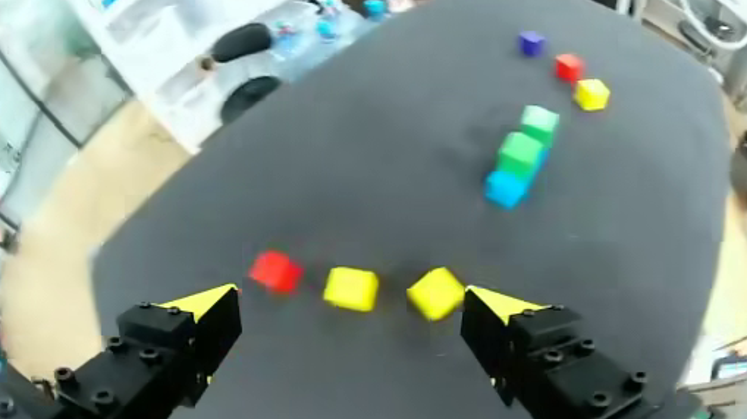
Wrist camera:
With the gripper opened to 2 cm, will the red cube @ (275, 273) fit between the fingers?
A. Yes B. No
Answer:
B.
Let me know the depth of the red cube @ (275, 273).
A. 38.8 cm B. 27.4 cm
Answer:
B.
